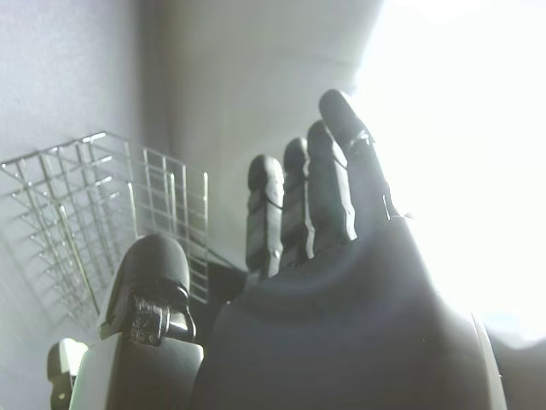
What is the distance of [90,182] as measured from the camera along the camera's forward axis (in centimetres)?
34.7

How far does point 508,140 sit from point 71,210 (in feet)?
1.917

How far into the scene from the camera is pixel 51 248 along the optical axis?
12.92 inches

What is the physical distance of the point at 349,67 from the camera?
375 millimetres

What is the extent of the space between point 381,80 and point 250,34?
7.47 inches

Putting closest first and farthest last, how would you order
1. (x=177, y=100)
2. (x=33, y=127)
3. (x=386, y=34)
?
(x=33, y=127), (x=386, y=34), (x=177, y=100)

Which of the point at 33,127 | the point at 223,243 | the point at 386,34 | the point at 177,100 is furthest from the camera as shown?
the point at 223,243

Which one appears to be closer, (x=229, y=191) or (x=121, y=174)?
(x=121, y=174)

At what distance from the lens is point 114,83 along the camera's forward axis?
1.102 ft

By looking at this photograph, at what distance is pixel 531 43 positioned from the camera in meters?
0.312

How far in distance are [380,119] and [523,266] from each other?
0.404m

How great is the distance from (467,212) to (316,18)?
0.381 meters

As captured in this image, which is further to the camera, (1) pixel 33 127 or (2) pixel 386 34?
(2) pixel 386 34

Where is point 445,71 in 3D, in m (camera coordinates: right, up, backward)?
(0.200, 0.180, -0.350)

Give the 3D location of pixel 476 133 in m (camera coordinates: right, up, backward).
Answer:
(0.263, 0.111, -0.386)

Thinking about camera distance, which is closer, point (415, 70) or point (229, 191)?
point (415, 70)

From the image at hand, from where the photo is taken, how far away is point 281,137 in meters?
0.450

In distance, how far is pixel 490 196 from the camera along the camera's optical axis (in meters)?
0.440

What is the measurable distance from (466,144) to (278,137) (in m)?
0.279

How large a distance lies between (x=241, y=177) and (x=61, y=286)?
307 mm

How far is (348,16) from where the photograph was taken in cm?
34.4

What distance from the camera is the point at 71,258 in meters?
0.347

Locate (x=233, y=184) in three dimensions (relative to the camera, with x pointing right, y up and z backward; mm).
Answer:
(-106, 54, -526)
